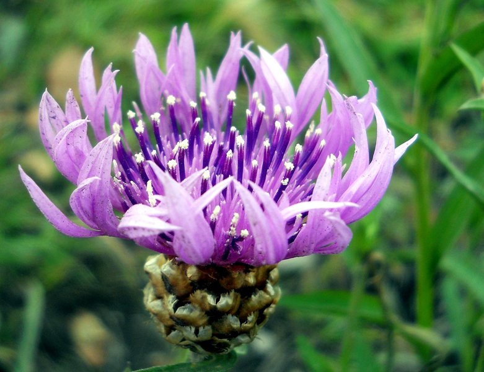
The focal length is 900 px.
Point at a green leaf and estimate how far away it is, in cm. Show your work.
Position in the image: (333, 304)
Endpoints: (281, 299), (382, 310)
Size in pixels = √((382 - 281)² + (310 - 299)²) = 102 px
Actual size ≈ 1.6 cm
Depth = focal length · actual size / size in pixels = 900 · 1.6 / 102 = 14.1 cm
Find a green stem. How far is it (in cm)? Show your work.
Position in the image: (352, 318)
Endpoints: (344, 370), (360, 266)
Size in pixels = √((360 - 344)² + (370 - 266)²) = 105 px
Actual size ≈ 1.5 cm
Depth = focal length · actual size / size in pixels = 900 · 1.5 / 105 = 12.9 cm
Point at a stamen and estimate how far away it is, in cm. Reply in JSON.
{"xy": [240, 157], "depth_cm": 11.6}
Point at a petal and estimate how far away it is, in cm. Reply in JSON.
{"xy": [97, 189], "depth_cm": 10.5}
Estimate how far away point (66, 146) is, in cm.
10.8
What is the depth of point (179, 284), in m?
0.11
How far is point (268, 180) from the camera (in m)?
0.12
